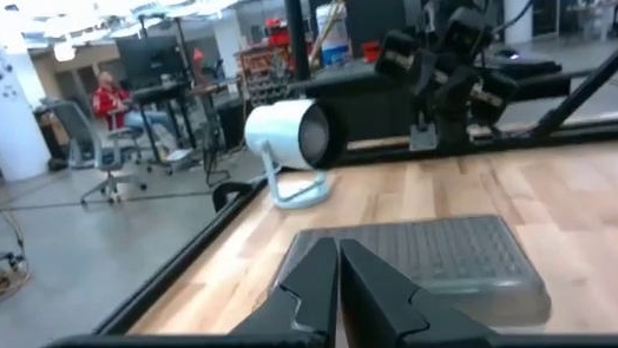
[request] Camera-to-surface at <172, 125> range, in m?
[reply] 3.97 metres
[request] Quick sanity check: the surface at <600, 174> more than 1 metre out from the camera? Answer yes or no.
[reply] No
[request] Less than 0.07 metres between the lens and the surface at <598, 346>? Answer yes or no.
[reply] Yes
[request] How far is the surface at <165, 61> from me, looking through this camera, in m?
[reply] 4.02 metres
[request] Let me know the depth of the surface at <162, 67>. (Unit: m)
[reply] 4.00 metres
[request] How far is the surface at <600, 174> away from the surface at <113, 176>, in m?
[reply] 3.78 metres
